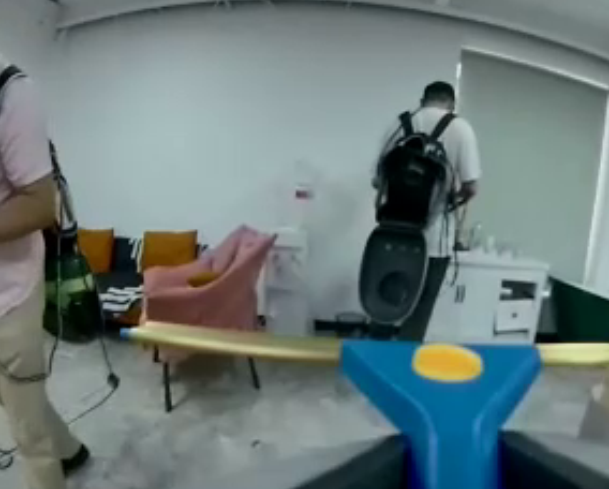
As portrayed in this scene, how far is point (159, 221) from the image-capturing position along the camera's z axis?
9.433 ft

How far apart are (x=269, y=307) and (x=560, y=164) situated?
8.766 feet

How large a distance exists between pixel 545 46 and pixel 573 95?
0.517m

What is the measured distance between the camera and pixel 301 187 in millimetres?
2263

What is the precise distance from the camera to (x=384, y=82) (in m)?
2.379

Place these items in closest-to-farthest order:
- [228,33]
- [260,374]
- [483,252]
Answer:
1. [260,374]
2. [483,252]
3. [228,33]

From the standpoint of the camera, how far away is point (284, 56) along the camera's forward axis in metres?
2.540

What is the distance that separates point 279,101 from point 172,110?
3.029 ft

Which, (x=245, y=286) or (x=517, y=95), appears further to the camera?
(x=517, y=95)

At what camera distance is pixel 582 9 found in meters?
1.568

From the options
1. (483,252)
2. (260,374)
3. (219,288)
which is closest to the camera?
(219,288)

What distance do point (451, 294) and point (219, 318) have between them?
138.5 centimetres

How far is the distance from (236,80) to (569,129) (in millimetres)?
2841

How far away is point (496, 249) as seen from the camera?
225.5 centimetres

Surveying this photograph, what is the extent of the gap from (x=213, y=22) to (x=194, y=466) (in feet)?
10.073

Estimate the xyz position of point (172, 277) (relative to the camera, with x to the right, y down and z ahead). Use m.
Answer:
(-0.745, 0.174, 1.917)

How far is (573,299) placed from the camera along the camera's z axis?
5.605 feet

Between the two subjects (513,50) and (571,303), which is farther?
(513,50)

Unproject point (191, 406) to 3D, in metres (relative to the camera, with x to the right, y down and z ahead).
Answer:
(-0.613, 0.786, 1.618)

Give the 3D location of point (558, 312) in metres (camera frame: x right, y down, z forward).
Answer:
(1.869, 0.505, 1.882)

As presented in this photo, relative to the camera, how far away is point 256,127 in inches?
103.37

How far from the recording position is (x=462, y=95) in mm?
2324

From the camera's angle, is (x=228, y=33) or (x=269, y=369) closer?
(x=269, y=369)
